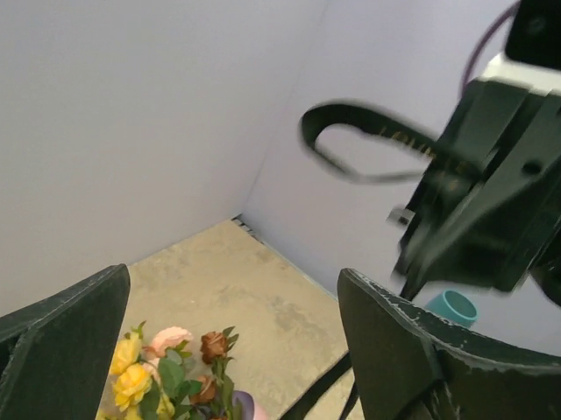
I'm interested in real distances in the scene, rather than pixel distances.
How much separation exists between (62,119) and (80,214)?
0.557 feet

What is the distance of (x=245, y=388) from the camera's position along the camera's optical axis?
2.107 ft

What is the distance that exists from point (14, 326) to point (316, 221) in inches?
35.09

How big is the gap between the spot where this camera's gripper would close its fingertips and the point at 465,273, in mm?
115

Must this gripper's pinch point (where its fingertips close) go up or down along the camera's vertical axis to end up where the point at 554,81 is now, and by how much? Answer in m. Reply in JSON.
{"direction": "up", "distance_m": 0.091}

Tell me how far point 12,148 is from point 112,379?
34.2cm

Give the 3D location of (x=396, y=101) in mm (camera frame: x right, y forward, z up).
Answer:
(234, 787, 221)

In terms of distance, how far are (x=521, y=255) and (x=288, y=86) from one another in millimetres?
748

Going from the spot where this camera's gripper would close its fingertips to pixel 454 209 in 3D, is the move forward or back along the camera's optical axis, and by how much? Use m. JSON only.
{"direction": "forward", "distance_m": 0.027}

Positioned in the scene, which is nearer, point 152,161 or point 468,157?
point 468,157

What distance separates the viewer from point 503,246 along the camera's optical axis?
19.6cm

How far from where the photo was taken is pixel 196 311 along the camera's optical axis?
0.728 metres

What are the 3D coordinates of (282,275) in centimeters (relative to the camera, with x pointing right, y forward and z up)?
(0.4, 91.9, -15.8)

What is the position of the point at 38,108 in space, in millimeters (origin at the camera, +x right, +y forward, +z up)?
(-284, 420, 120)

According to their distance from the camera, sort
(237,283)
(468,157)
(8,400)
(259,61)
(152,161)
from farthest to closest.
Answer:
(237,283), (259,61), (152,161), (468,157), (8,400)

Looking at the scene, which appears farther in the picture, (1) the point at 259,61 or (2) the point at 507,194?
(1) the point at 259,61

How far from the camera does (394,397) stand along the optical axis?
9.3 cm

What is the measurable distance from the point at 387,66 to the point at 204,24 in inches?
15.52

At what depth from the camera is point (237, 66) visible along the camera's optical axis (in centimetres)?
68.0

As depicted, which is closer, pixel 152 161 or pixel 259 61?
pixel 152 161

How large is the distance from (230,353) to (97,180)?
0.382 meters

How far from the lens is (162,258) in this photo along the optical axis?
80.4 centimetres

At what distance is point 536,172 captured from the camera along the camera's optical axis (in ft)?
0.592

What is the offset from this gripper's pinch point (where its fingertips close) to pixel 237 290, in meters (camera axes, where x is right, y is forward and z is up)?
(-0.074, 0.670, -0.151)

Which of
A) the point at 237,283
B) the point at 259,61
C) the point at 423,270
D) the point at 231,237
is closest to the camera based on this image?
the point at 423,270

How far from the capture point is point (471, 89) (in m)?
0.211

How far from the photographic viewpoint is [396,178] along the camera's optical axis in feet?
2.704
